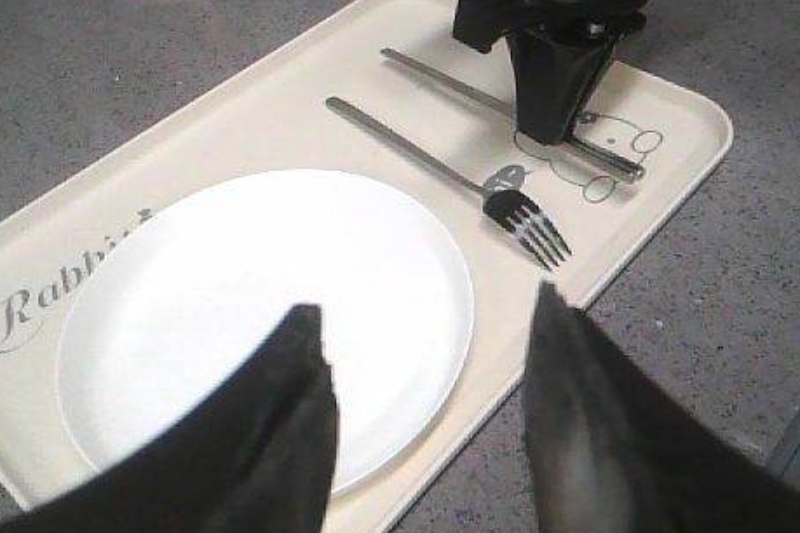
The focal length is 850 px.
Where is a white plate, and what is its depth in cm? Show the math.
Location: (185, 298)
Edge pixels: (73, 307), (467, 344)
Size in the image = sqrt((467 - 73)**2 + (344 - 307)**2) = 396 px
Actual size ~ 18.0 cm
Depth = focal length * actual size / size in the image = 850 * 18.0 / 396 = 38.6 cm
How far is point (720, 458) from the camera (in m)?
0.078
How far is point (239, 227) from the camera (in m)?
0.437
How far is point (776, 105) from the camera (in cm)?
49.2
